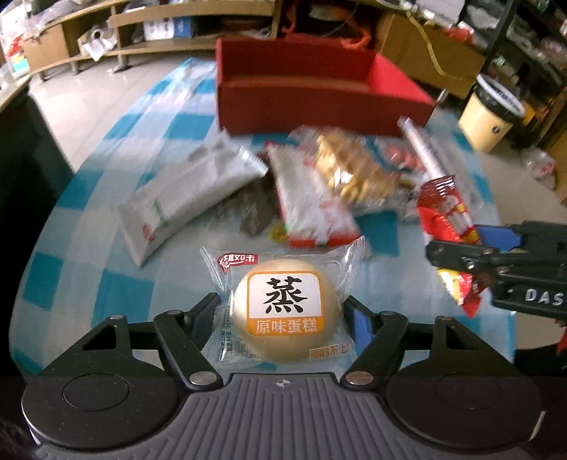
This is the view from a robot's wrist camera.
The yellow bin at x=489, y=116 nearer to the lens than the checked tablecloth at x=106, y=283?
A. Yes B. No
B
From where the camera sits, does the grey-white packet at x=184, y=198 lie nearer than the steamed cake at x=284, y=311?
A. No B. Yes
A
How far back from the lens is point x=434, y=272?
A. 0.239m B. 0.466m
A
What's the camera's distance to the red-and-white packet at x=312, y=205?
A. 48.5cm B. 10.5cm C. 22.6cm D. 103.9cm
C
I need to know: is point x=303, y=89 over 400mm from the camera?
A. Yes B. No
B
